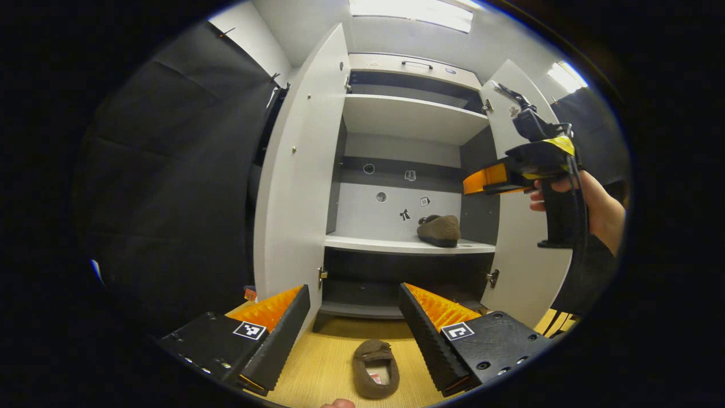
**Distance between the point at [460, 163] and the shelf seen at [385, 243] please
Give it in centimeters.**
57.5 centimeters

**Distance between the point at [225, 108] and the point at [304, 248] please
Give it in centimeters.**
86.9 centimeters

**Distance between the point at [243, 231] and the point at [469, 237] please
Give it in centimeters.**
103.8 centimeters

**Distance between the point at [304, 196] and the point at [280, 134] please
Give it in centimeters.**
12.0 centimeters

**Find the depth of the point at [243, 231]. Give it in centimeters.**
79.6 centimeters

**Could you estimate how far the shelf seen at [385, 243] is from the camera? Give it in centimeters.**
44.5 centimeters

